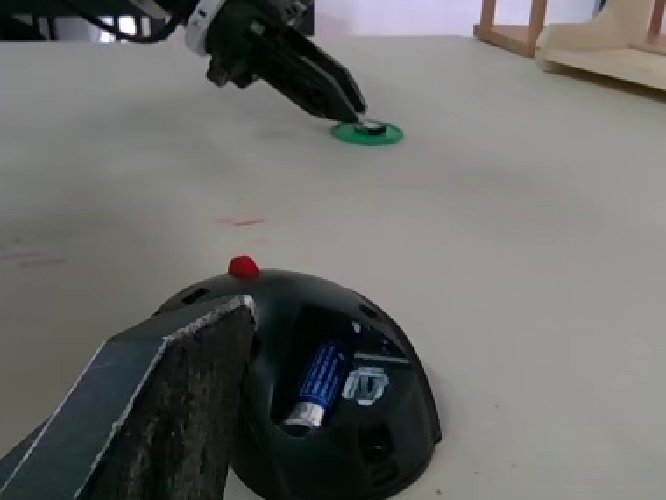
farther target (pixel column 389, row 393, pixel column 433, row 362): pixel column 433, row 362
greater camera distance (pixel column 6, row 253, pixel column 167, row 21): pixel column 167, row 21
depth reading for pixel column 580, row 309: 0.263 meters
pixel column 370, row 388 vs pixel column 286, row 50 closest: pixel column 370, row 388
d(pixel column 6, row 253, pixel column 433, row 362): 0.187 meters
